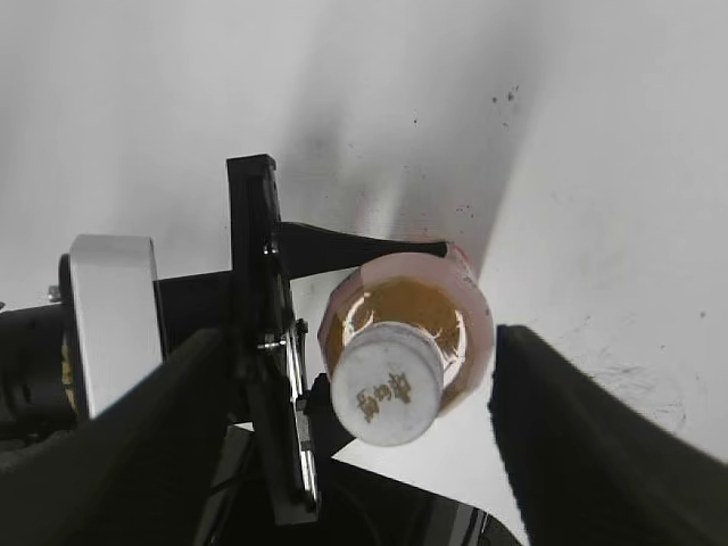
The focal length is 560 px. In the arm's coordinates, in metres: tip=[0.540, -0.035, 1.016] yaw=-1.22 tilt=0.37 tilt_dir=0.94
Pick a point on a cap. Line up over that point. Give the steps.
Cap: at (386, 382)
Going straight down, the gripper lands at: (383, 330)
Offset right in the picture ≈ 0.002 m
Offset up in the picture ≈ -0.012 m
Picture right, in the arm's axes = (cos(yaw), sin(yaw)) = (cos(-1.22), sin(-1.22)) = (0.344, -0.939)
Picture up, in the arm's axes = (-sin(yaw), cos(yaw)) = (0.939, 0.344)
Move = offset right × picture right + offset up × picture up = 0.002 × (0.344, -0.939) + (-0.012) × (0.939, 0.344) = (-0.011, -0.006) m
Target = tip + move = (0.540, -0.035) + (-0.011, -0.006) = (0.529, -0.041) m
Length of the move = √((-0.011)² + (-0.006)²) = 0.013 m
Lined up already (within 0.02 m)? 0.013 < 0.02, so yes
